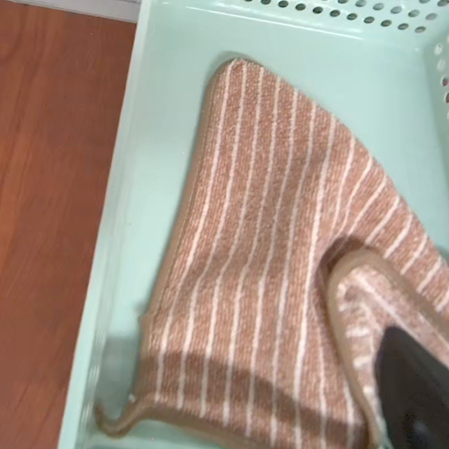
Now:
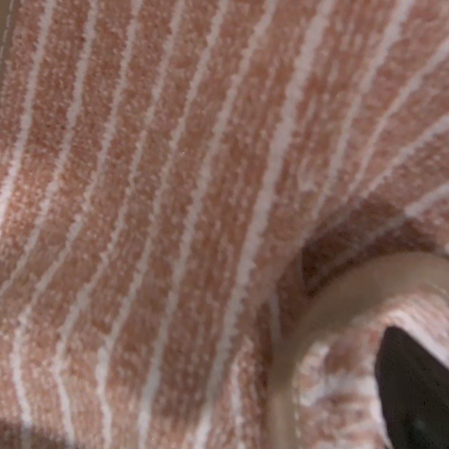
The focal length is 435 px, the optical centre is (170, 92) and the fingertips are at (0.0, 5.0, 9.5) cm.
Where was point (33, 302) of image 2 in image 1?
[221, 275]
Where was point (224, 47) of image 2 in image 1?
[292, 173]
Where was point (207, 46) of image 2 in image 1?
[285, 175]
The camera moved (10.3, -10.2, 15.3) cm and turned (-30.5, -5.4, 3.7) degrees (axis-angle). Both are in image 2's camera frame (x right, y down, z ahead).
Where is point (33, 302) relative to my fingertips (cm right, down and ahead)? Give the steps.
Match in image 1: (221, 275)
Lens distortion: small
With the camera's turn undone = (221, 275) rotated by (30.5, 5.4, -3.7) degrees = (263, 29)
Shift in y = 29 − 302 = -273 px
Pixels from centre = 29 − 92 = -63 px
Depth = (focal length × move down − pixels from centre × move ahead) ÷ shift = (435 × (-10.2) − (-63) × 15.3) ÷ (-273) = (-4437 − (-963.9)) ÷ (-273) = -3473.1 ÷ (-273) = 12.7 cm
Right of the camera ≈ -4.0 cm
Down from the camera ≈ 5.7 cm
From the fingertips = (right, down, depth) − fingertips = (-4.0, 5.7, 12.7) − (0.0, 5.0, 9.5) = (-4.0, 0.7, 3.2) cm
Would closing now pinch that exact spot? no
